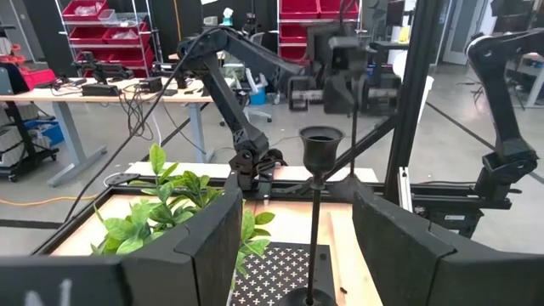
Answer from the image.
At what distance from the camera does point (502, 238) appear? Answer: approximately 69.6 inches
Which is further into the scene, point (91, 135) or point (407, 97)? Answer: point (91, 135)
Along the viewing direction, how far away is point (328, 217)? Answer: approximately 25.4 inches
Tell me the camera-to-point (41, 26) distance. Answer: approximately 175.4 inches
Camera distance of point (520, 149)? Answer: approximately 23.2 inches
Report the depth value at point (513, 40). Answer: approximately 20.3 inches
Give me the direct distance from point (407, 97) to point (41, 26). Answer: approximately 235.5 inches
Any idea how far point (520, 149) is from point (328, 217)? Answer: approximately 17.3 inches
